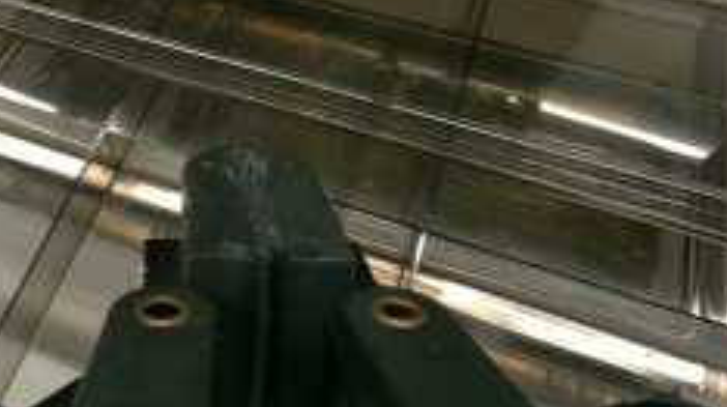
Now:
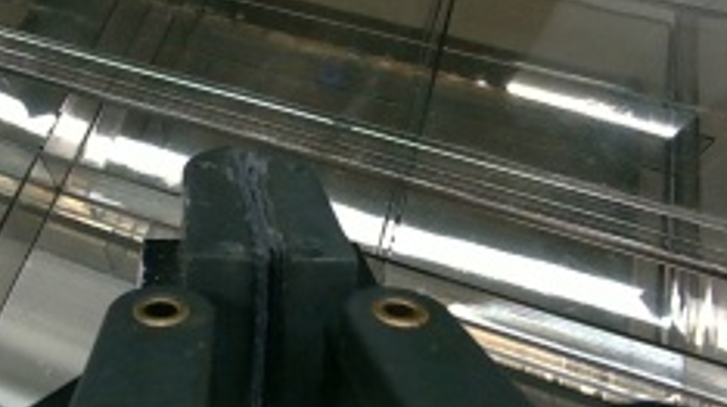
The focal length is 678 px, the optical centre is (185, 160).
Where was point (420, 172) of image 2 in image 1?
[457, 147]
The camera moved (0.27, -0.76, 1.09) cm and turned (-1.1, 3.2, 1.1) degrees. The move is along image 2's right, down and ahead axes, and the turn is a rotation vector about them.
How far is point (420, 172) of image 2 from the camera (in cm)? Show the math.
In image 1: (457, 147)
Lens distortion: small
With the camera's turn undone = (457, 147) rotated by (1.1, -3.2, -1.1) degrees = (414, 130)
Disparity in y = 130 − 172 = -42 px
Pixels from centre = 130 − 160 = -30 px
Depth = (focal length × move down − pixels from centre × move ahead) ÷ disparity = (678 × (-0.76) − (-30) × 1.09) ÷ (-42) = (-515.28 − (-32.7)) ÷ (-42) = -482.58 ÷ (-42) = 11.5 cm
